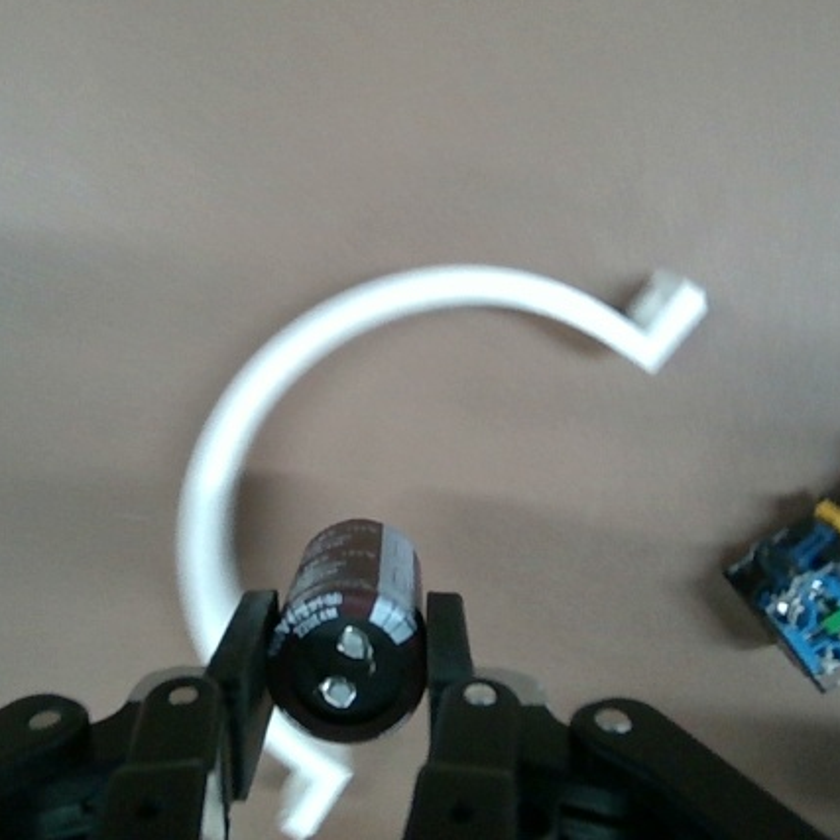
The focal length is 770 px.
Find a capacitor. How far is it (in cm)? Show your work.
Pixel: (349, 634)
Opposite edges: (276, 630), (423, 630)
Size in pixels = 423 − 276 = 147 px
True size ≈ 2.8 cm
Depth = focal length × true size / size in pixels = 770 × 2.8 / 147 = 14.7 cm
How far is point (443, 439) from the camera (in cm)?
23.6
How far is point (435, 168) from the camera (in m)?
0.226
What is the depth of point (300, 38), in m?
0.220
